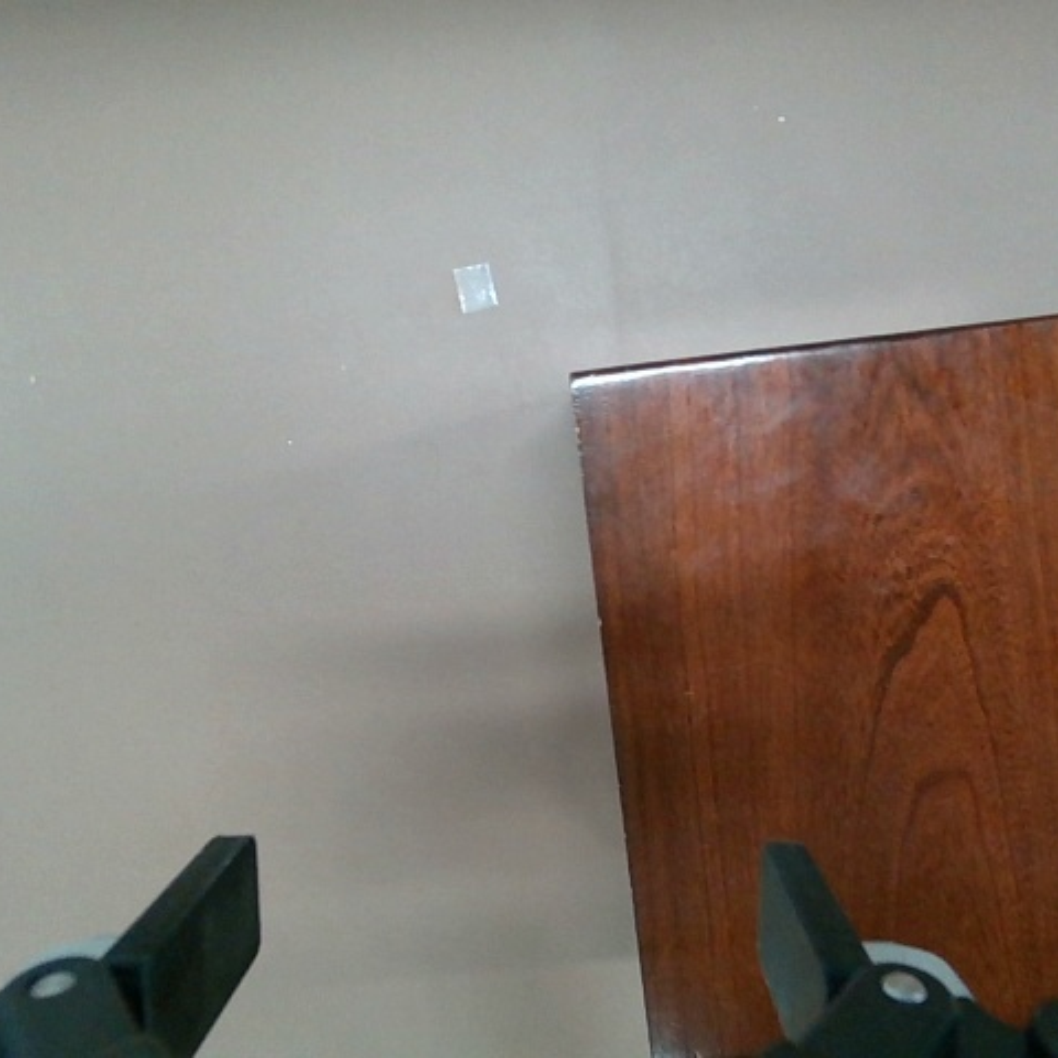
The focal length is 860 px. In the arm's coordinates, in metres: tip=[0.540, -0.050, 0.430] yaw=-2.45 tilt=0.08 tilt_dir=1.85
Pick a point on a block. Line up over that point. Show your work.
Block: at (878, 549)
Going straight down, the gripper lands at: (569, 528)
Gap right in the picture ≈ 0.144 m
Gap up in the picture ≈ 0.019 m, after correcting for the viewing angle (in raw pixels, the point is below the landing spot)
Picture right, in the arm's axes = (cos(yaw), sin(yaw)) = (cos(-2.45), sin(-2.45)) = (-0.770, -0.638)
Picture up, in the arm's axes = (-sin(yaw), cos(yaw)) = (0.638, -0.770)
Move = gap right × picture right + gap up × picture up = 0.144 × (-0.770, -0.638) + 0.019 × (0.638, -0.770) = (-0.099, -0.107) m
New position = tip + move = (0.540, -0.050) + (-0.099, -0.107) = (0.441, -0.157) m
Distance to move = √((-0.099)² + (-0.107)²) = 0.146 m
Lined up before moving (within 0.02 m)? 0.146 ≥ 0.02, so no
